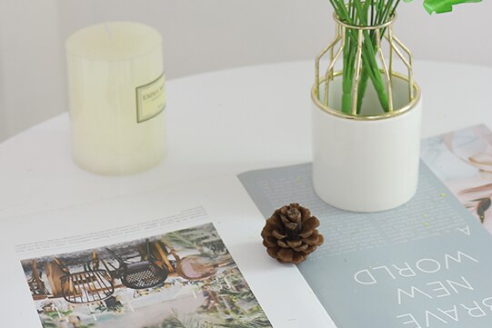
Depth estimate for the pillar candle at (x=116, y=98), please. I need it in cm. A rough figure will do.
118 centimetres
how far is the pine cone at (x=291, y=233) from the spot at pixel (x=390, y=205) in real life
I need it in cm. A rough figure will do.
10 centimetres
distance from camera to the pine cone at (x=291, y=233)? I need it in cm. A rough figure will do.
109 centimetres
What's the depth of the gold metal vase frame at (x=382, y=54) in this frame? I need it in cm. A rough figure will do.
114 centimetres
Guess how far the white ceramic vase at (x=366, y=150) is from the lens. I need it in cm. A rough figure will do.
114 centimetres
